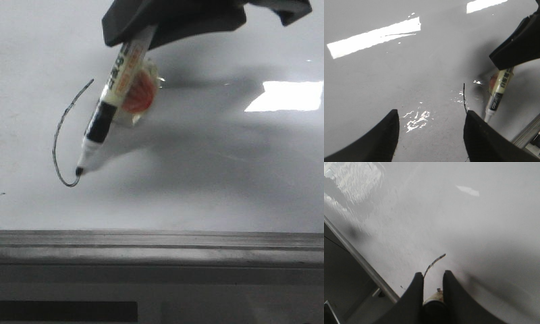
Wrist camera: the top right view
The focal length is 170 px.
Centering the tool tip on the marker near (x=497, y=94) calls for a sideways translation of 89mm right.
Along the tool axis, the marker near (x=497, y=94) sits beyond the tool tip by 99mm.
